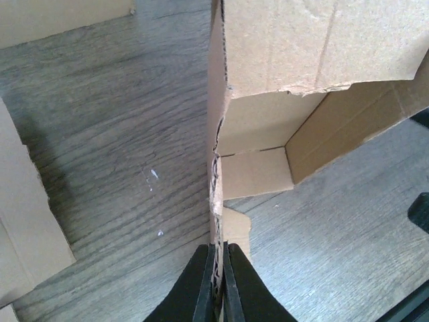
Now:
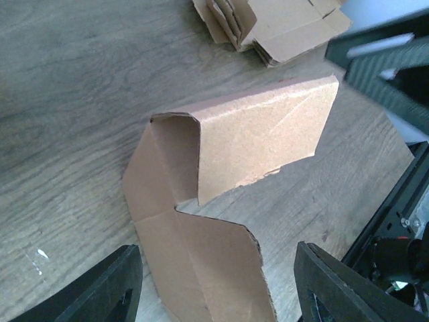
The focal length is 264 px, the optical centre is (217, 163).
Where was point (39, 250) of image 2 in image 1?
[152, 170]
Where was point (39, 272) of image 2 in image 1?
[150, 189]
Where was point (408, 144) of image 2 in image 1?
out of view
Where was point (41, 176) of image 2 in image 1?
[159, 107]
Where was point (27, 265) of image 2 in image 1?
[142, 181]
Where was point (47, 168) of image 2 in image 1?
[165, 102]
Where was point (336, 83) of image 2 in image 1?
moved
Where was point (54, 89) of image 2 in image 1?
[177, 36]
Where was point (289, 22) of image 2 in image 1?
out of view
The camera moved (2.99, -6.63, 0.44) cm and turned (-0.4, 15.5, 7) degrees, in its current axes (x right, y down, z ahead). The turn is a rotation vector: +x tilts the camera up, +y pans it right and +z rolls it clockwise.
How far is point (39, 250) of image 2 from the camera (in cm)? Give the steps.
In image 1: (152, 170)
Lens distortion: small
Corrected for the turn = (152, 170) rotated by (0.4, -15.5, -7) degrees = (70, 182)
Shift in y = 182 - 250 = -68 px
Pixels from centre = 182 - 163 = 19 px
Depth = (focal length * move down - pixels from centre * move ahead) / shift = (264 * (-6.63) - 19 * 0.44) / (-68) = (-1750.32 - 8.36) / (-68) = -1758.68 / (-68) = 25.9 cm
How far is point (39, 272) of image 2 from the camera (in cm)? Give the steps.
In image 1: (150, 189)
Lens distortion: small
Corrected for the turn = (150, 189) rotated by (0.4, -15.5, -7) degrees = (71, 204)
Shift in y = 204 - 272 = -68 px
Pixels from centre = 204 - 163 = 41 px
Depth = (focal length * move down - pixels from centre * move ahead) / shift = (264 * (-6.63) - 41 * 0.44) / (-68) = (-1750.32 - 18.04) / (-68) = -1768.36 / (-68) = 26.0 cm
